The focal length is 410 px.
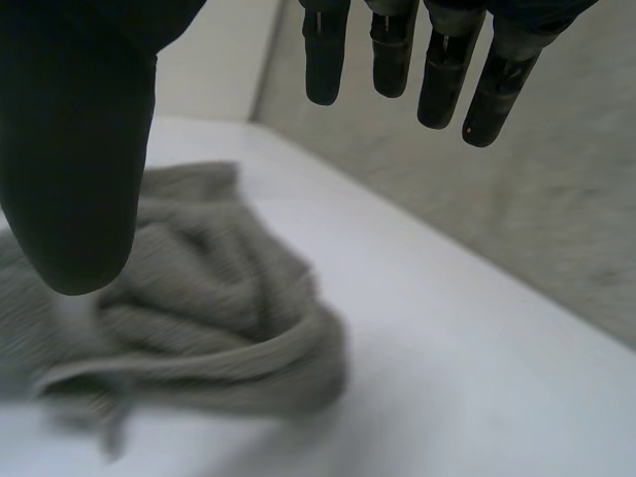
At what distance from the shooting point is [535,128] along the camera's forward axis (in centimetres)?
60.2

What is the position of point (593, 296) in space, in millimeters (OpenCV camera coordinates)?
(397, 83, 588)

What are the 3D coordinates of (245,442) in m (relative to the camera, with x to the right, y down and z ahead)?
(-0.056, 0.157, 0.311)

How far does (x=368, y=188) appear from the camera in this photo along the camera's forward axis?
80.6 centimetres

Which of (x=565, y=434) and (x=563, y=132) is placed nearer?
(x=565, y=434)

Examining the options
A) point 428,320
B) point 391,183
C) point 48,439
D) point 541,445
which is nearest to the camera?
point 48,439

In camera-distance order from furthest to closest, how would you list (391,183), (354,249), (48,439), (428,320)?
(391,183) → (354,249) → (428,320) → (48,439)

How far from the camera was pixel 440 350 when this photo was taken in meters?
0.46

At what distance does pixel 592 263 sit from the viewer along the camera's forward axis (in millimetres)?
583

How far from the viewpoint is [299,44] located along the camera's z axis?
0.86 meters

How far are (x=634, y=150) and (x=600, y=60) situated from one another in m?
0.13

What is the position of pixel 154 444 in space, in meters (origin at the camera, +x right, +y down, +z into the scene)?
(-0.118, 0.149, 0.290)

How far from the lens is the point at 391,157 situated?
76.5cm

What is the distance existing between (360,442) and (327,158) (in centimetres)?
62.0

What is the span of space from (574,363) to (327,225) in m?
0.38

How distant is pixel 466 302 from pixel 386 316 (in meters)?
0.14

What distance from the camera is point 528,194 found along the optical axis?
623mm

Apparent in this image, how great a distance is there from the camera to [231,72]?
0.87 metres

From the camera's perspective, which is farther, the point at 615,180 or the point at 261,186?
the point at 261,186

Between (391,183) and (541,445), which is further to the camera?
(391,183)

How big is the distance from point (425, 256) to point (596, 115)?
11.79 inches

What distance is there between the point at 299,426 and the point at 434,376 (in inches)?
6.50

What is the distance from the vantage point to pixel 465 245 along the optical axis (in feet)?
2.29
